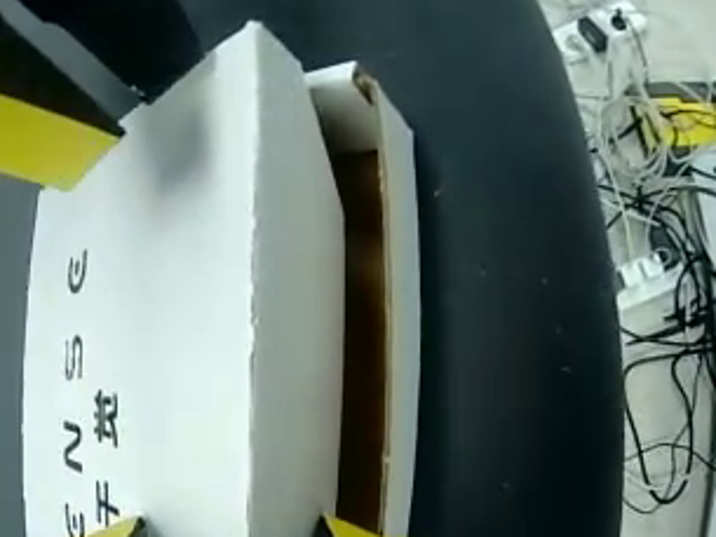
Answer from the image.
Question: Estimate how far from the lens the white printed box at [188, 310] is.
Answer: 10.3cm

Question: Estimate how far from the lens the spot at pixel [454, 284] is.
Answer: 14.8cm

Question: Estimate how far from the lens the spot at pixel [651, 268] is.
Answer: 76.0cm

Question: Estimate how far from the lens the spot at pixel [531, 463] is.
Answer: 12.8cm

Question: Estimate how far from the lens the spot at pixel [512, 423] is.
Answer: 13.3cm

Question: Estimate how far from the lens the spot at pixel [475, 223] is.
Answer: 14.9cm

